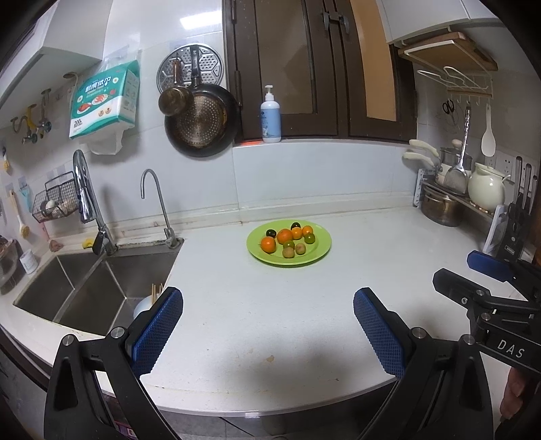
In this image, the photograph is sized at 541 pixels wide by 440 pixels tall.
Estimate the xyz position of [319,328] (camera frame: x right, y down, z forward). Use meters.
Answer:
(0.085, 0.163, 0.308)

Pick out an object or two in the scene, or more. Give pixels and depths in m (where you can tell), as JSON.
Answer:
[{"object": "double steel sink", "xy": [88, 294]}, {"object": "green plate", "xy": [320, 252], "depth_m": 0.474}, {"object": "knife block", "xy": [514, 230]}, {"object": "white kettle", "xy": [487, 190]}]

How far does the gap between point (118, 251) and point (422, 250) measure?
3.164 feet

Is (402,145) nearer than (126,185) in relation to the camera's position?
No

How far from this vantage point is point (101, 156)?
52.1 cm

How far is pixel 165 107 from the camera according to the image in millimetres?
417

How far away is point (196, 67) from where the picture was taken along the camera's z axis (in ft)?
1.425

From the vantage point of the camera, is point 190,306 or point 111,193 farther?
point 111,193

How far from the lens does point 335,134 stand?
2.139 ft

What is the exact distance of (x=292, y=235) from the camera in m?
0.545

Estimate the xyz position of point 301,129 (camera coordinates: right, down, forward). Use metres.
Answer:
(0.114, -0.337, 0.637)

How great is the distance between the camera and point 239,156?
597 millimetres

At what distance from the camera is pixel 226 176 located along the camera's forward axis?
0.622 meters

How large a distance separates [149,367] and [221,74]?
65.8cm

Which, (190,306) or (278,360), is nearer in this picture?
(278,360)

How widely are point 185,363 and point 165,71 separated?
2.386 ft

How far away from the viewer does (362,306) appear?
3.83 inches

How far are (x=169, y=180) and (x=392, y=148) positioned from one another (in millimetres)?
783
